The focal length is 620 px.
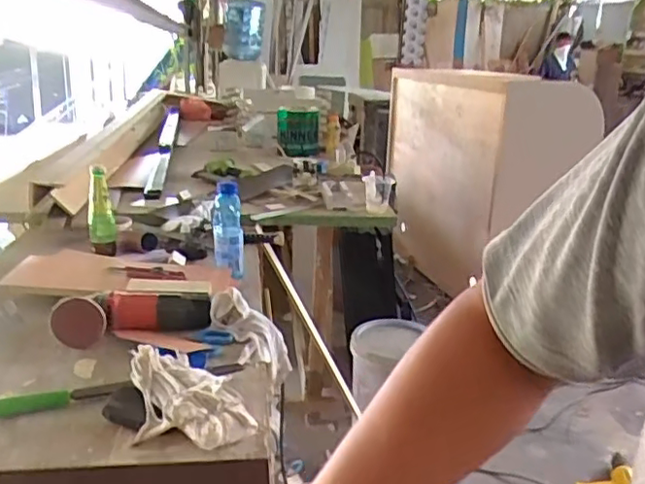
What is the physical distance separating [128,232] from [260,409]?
0.778 m

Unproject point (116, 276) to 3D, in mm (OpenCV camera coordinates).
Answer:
(-400, 67, 1209)

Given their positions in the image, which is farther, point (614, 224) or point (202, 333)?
point (202, 333)

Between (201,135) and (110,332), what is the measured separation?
5.709ft

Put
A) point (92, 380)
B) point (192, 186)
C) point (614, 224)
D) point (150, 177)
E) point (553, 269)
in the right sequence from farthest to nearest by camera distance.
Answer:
point (150, 177) > point (192, 186) > point (92, 380) > point (553, 269) > point (614, 224)

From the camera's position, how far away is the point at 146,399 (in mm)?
844

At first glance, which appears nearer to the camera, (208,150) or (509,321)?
(509,321)

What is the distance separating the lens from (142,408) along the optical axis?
0.832 m

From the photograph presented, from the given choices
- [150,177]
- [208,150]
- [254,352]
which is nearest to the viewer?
[254,352]

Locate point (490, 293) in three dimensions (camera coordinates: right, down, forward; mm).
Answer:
(101, 31, 376)

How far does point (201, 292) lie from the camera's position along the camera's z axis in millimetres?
1132

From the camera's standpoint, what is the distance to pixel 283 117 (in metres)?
2.609

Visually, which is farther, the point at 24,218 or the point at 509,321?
the point at 24,218

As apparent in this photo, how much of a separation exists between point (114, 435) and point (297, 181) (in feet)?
3.887

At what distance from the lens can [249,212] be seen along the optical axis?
168.6 centimetres

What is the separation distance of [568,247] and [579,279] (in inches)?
0.68

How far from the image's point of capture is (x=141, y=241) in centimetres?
149.5

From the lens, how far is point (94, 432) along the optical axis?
82.4 cm

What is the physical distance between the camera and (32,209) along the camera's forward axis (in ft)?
5.397

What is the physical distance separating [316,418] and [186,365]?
1460 mm

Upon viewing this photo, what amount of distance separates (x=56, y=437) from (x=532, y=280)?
0.693 m

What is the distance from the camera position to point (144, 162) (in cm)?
224.2

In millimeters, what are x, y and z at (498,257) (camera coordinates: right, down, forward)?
(108, 9, 381)
